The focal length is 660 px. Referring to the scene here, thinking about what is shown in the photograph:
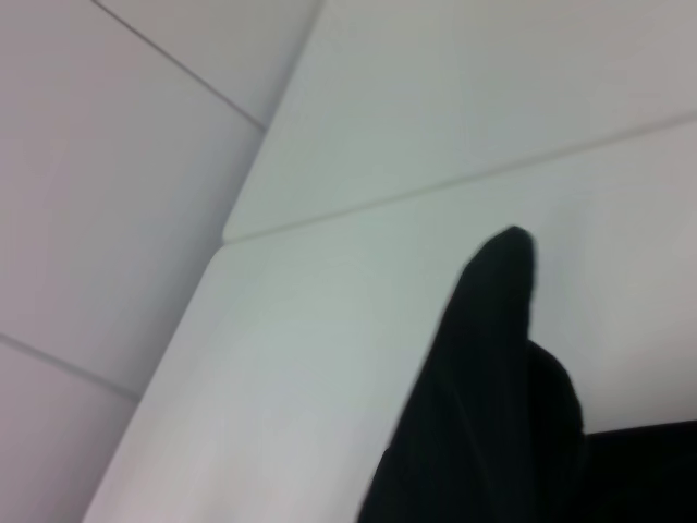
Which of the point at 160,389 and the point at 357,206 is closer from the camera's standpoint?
the point at 357,206

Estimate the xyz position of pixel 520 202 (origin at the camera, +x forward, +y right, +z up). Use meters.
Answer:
(0.447, 0.112, 0.041)

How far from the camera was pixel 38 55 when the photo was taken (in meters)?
0.803

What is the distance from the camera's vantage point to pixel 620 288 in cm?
35.3

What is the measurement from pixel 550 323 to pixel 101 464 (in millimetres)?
678

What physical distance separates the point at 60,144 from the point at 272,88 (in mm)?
314

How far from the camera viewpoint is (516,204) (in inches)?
17.64

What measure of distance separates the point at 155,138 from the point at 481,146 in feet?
1.741

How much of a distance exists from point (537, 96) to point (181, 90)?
0.572 meters

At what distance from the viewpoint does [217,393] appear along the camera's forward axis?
2.122ft

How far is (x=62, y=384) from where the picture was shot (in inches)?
32.67

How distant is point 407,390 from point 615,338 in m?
0.147

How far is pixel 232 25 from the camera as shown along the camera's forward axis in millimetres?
953

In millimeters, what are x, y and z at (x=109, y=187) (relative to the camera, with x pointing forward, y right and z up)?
(856, -316, 97)

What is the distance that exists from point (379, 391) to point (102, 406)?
1.747 ft

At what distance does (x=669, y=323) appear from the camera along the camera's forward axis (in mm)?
323

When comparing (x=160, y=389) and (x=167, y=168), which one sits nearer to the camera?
(x=160, y=389)

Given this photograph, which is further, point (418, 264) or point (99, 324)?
point (99, 324)

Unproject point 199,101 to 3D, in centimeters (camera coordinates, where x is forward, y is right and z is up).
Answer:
(92.5, -21.7, 22.6)

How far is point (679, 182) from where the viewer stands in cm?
35.8

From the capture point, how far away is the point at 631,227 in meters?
0.368

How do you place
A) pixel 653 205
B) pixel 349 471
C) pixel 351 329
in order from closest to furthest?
pixel 653 205 < pixel 349 471 < pixel 351 329

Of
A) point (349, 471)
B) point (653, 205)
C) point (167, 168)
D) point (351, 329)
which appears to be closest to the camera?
point (653, 205)
